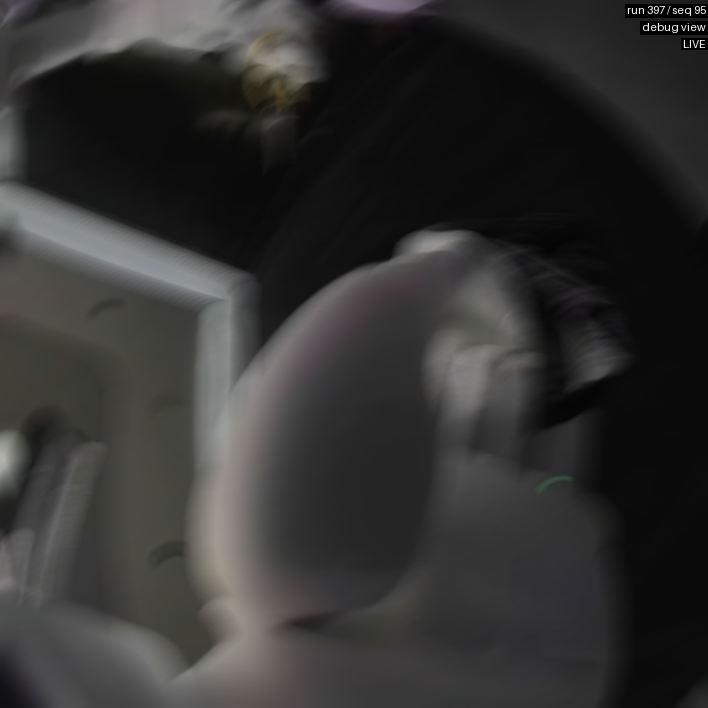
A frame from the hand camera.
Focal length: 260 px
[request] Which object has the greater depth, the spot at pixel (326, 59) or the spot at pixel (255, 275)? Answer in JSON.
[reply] {"result": "spot at pixel (255, 275)"}
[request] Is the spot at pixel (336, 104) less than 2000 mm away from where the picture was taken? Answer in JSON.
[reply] {"result": true}
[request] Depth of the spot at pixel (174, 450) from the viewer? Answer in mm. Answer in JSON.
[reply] {"result_mm": 1087}
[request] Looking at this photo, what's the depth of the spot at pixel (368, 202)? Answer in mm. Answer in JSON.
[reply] {"result_mm": 854}
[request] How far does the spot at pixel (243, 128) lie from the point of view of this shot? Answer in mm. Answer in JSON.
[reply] {"result_mm": 1058}
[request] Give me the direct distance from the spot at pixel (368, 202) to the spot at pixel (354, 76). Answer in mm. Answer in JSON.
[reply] {"result_mm": 684}
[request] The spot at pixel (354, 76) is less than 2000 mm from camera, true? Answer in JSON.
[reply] {"result": true}
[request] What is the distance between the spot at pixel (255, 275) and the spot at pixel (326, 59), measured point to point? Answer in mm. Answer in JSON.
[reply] {"result_mm": 1105}
